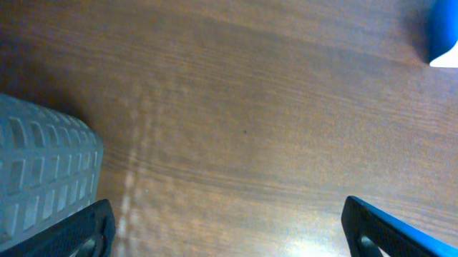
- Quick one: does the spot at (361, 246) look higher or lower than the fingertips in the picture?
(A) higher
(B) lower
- (B)
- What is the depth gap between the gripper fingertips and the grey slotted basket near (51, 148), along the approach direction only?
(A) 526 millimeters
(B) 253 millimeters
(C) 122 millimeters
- (C)
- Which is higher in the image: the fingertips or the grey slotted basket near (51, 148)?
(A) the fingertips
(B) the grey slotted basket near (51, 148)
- (B)
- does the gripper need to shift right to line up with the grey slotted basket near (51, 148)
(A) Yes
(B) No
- (B)
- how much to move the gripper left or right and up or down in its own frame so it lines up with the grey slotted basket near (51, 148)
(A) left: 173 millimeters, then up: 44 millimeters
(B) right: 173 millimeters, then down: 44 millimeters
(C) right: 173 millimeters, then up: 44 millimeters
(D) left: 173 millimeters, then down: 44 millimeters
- (D)
